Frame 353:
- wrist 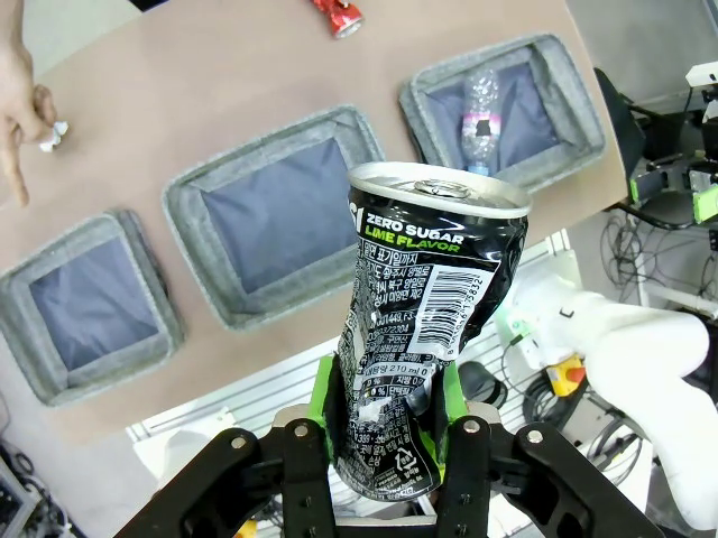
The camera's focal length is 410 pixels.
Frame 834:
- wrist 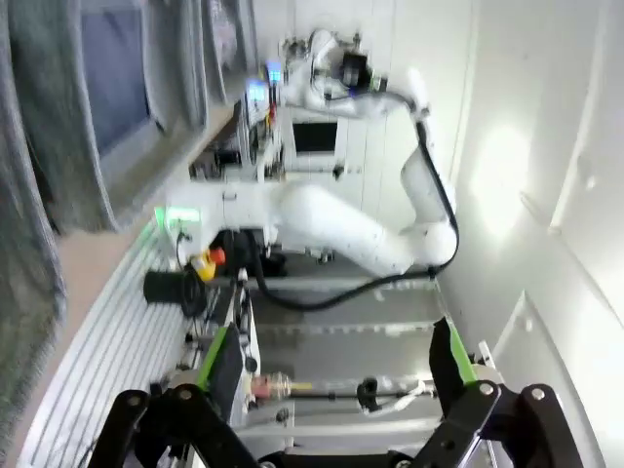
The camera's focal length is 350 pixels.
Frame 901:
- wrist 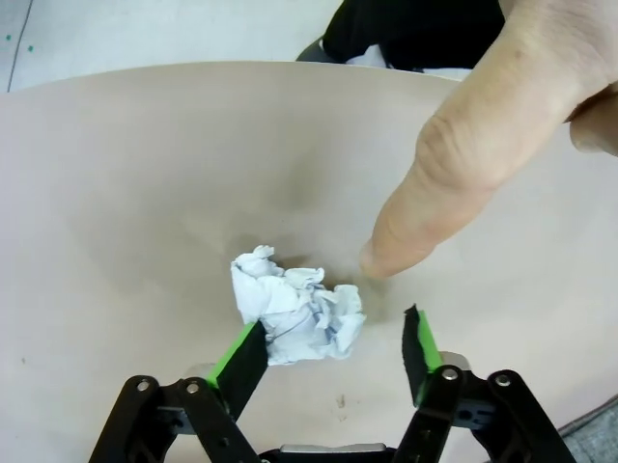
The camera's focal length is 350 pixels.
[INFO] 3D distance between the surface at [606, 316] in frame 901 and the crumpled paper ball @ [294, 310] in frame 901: 26.5 cm.
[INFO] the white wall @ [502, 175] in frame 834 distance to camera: 252.3 cm.
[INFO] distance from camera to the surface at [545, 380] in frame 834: 184.8 cm.
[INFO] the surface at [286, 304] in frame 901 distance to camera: 14.0 cm.
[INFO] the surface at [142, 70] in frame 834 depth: 38.5 cm.
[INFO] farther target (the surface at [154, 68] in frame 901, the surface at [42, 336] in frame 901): The surface at [42, 336] in frame 901.
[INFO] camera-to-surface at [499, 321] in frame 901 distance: 18.5 cm.
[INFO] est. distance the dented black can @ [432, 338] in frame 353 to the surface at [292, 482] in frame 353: 5.8 cm.
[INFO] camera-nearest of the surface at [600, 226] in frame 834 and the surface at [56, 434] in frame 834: The surface at [56, 434] in frame 834.
